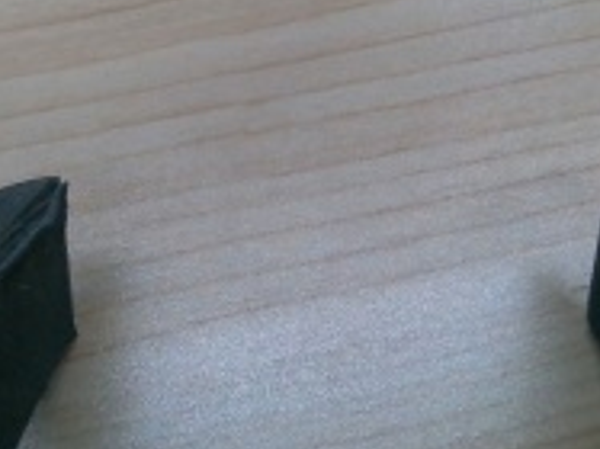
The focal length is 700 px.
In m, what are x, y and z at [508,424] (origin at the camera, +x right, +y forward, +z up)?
(0.029, 0.102, -0.028)

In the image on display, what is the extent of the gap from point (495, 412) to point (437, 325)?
14mm

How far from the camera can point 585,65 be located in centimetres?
12.8

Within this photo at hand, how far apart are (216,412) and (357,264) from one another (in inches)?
1.21

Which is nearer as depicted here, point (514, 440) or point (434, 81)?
point (514, 440)

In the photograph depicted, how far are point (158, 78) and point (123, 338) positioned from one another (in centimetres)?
4.7

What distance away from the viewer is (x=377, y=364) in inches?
4.10

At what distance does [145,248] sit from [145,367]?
19mm

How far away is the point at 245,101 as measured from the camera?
0.398 ft

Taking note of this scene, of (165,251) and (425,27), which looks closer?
(165,251)

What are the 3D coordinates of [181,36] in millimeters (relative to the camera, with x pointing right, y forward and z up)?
(-22, 126, 35)

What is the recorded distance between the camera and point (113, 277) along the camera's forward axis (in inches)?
4.23

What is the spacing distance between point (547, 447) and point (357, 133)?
0.056 meters

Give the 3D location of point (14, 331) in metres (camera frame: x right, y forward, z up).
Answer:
(-0.030, 0.073, -0.011)

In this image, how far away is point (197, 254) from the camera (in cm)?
10.9

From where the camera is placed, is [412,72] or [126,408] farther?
[412,72]

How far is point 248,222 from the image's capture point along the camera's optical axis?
0.112m

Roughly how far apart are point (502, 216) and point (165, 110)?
0.059 m

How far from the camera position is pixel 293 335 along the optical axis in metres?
0.105

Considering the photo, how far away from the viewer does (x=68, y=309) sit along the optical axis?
0.096 m

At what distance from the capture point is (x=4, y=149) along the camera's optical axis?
4.54 inches
